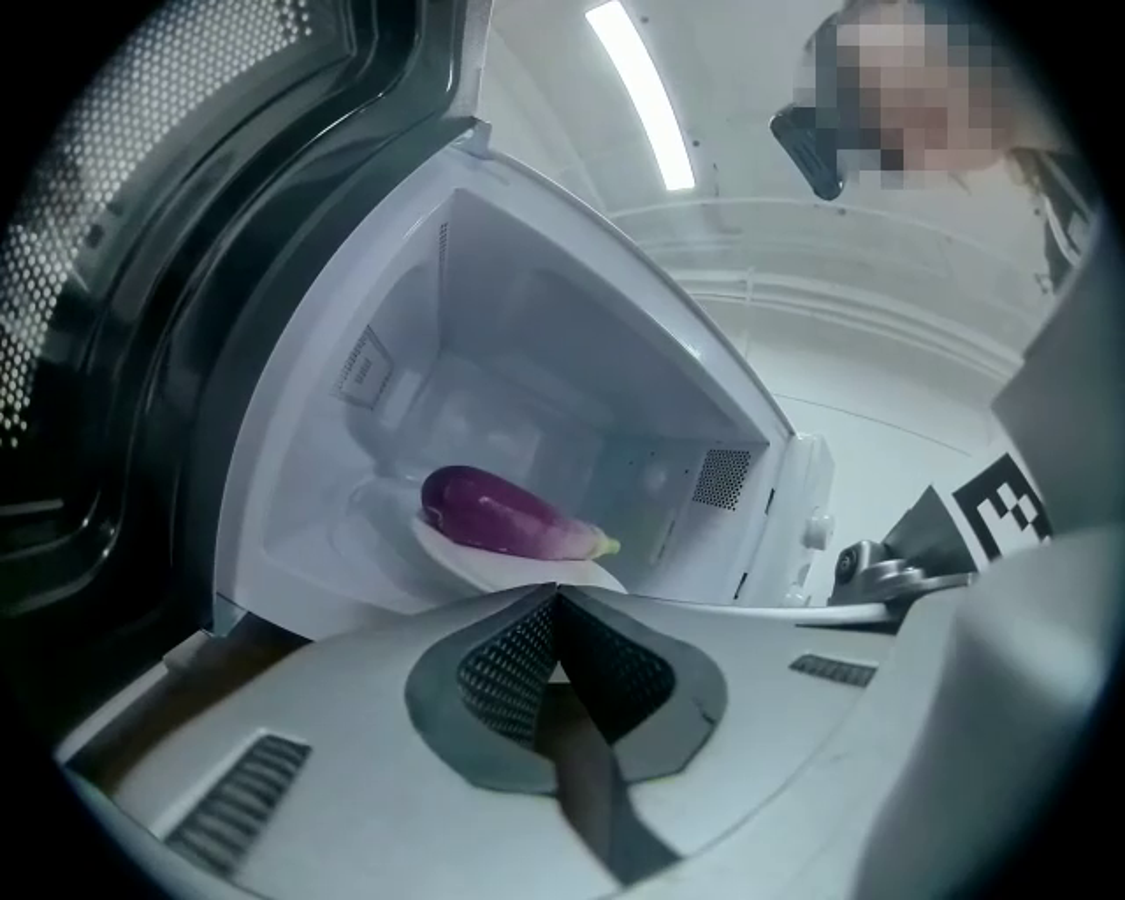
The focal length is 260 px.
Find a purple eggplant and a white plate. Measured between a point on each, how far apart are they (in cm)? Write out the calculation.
Purple eggplant: pixel (475, 507), depth ≈ 13.7 cm
White plate: pixel (494, 573), depth ≈ 13.2 cm
Offset in the image plane ≈ 3.7 cm
Depth offset = 13.7 - 13.2 = 0.5 cm
Total distance = √(offset in the image plane² + depth offset²) = √(3.7² + 0.5²) = 3.7 cm
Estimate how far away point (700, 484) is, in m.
0.237
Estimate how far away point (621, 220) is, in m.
2.058
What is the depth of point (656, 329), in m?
0.134
